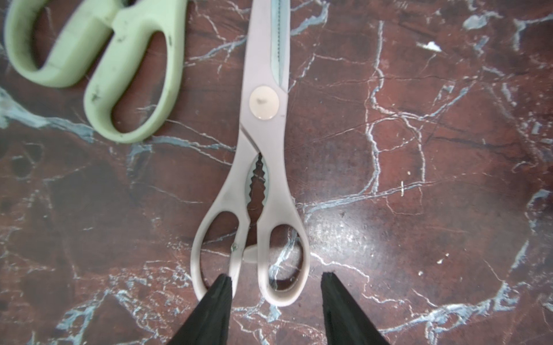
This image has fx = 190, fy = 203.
Along the camera's viewing axis, the spot at column 126, row 295 is 13.0 centimetres out.
The estimated distance from the spot at column 331, row 31 to the spot at column 376, row 289 is 15.9 centimetres.
The camera's distance to the spot at column 172, row 186 is greater than its distance to the spot at column 170, row 49 by 2.2 centimetres.
From the look of it, the spot at column 407, row 178 is 12.4 centimetres from the camera.
From where the picture was taken, the spot at column 331, row 31 is about 10.8 centimetres away.
distance from the spot at column 126, row 295 to the spot at column 172, row 186 is roughly 7.9 centimetres
